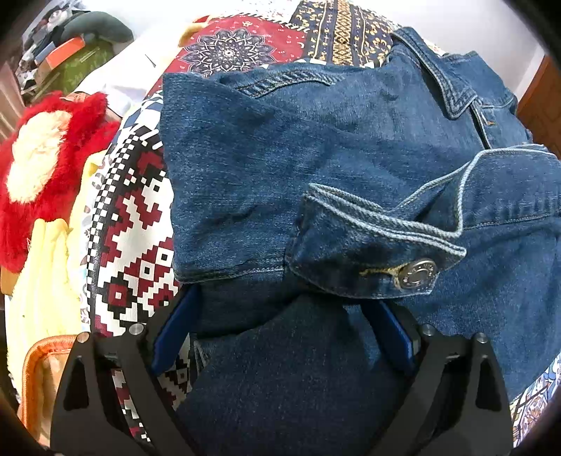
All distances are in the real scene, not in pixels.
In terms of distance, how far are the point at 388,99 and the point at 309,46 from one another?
0.200 meters

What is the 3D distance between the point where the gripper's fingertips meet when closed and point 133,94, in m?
0.438

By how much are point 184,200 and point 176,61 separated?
0.760ft

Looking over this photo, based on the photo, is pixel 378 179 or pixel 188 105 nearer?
pixel 188 105

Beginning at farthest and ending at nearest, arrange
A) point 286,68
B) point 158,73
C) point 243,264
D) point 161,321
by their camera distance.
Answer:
point 158,73 > point 286,68 > point 243,264 > point 161,321

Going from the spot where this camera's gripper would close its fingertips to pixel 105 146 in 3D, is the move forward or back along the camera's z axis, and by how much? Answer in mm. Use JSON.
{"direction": "forward", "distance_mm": 68}

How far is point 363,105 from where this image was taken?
11.4 centimetres

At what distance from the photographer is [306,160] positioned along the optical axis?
0.100 m

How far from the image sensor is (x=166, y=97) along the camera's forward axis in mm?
78

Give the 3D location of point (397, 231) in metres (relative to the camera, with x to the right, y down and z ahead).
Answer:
(0.037, 0.002, 0.063)

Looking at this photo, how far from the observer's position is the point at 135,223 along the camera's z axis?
91 millimetres

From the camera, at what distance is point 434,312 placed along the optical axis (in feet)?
0.291

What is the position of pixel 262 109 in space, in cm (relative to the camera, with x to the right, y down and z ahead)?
(-0.9, -5.7, 9.5)

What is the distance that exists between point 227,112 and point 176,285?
0.092m

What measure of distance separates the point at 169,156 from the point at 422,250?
0.352 ft

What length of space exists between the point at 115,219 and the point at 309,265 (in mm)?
93

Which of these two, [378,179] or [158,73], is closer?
[378,179]

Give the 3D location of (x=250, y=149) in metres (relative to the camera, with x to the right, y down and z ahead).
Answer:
(-0.014, -0.035, 0.095)

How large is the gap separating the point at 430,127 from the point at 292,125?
10.6 centimetres

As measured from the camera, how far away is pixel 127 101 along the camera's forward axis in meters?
0.280

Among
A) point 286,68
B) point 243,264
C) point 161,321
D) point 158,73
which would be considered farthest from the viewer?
point 158,73

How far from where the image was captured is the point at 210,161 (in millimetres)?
87

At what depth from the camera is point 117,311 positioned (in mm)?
72

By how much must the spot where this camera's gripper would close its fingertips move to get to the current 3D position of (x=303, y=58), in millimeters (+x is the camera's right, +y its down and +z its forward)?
(29, -254, 89)

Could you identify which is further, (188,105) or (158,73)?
(158,73)

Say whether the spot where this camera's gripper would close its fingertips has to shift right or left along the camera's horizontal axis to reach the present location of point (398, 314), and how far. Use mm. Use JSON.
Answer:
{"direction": "right", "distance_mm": 49}

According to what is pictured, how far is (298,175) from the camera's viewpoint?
0.326ft
